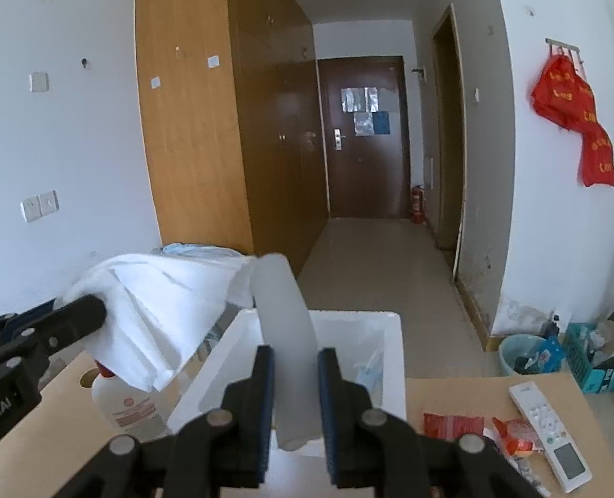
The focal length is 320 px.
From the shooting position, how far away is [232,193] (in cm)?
158.8

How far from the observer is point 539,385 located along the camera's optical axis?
14.21 inches

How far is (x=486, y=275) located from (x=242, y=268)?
1.760 metres

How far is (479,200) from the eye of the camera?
169.9cm

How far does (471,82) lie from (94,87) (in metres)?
2.025

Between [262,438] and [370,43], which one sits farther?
[370,43]

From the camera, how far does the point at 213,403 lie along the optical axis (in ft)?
0.784

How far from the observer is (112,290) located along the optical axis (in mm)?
145

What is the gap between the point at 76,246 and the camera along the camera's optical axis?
3.767 feet

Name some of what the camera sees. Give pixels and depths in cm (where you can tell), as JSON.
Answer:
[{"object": "red pump", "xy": [105, 370]}, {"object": "white remote", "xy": [552, 431]}, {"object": "foam box", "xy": [347, 336], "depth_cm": 32.3}, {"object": "cloth", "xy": [158, 310], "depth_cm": 14.3}, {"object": "white foam strip", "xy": [287, 336], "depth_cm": 12.7}]

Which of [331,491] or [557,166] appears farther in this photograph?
[557,166]

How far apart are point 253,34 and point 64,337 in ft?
6.447

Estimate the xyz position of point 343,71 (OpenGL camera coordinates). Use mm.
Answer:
(452, 2136, -3442)

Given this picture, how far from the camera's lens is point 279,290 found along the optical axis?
147 millimetres

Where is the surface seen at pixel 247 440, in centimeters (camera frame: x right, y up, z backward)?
(-1.4, -4.6, -6.6)

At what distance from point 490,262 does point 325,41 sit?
325.9 cm

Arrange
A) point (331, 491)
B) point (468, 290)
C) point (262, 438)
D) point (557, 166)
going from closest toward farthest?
point (262, 438) < point (331, 491) < point (557, 166) < point (468, 290)

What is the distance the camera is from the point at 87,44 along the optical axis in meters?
1.031
